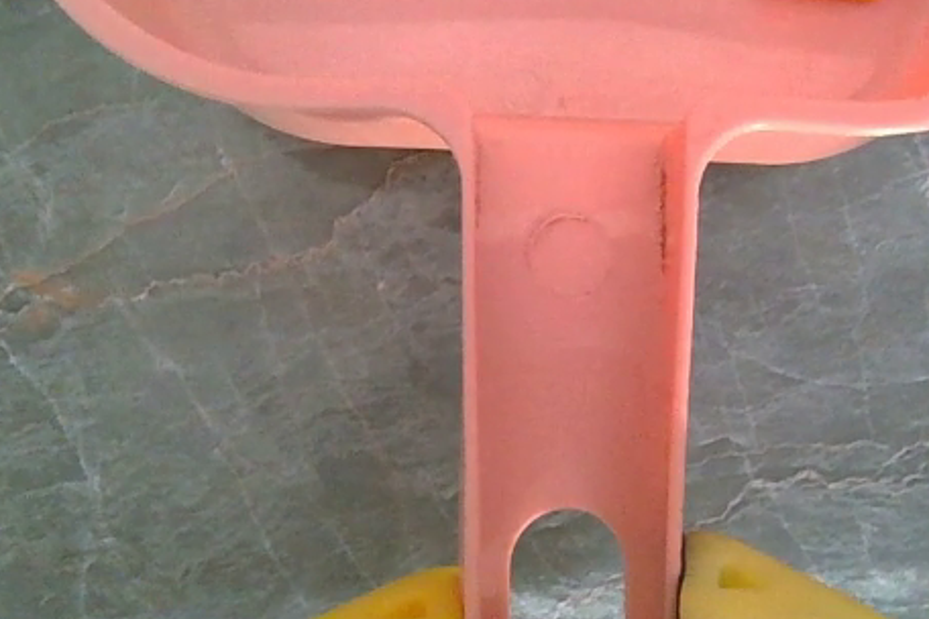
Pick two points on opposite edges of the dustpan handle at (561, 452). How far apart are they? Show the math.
Actual size ~ 2.3 cm
Endpoints: (465, 452), (683, 452)
Size in pixels = 683 - 465 = 218 px
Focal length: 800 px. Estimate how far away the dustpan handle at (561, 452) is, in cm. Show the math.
Distance from the camera = focal length * actual size / size in pixels = 800 * 2.3 / 218 = 8.4 cm
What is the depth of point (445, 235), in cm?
13.3
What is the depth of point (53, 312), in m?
0.13
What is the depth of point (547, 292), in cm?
8.8
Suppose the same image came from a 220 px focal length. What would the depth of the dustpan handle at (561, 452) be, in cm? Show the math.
Distance from the camera = focal length * actual size / size in pixels = 220 * 2.3 / 218 = 2.3 cm
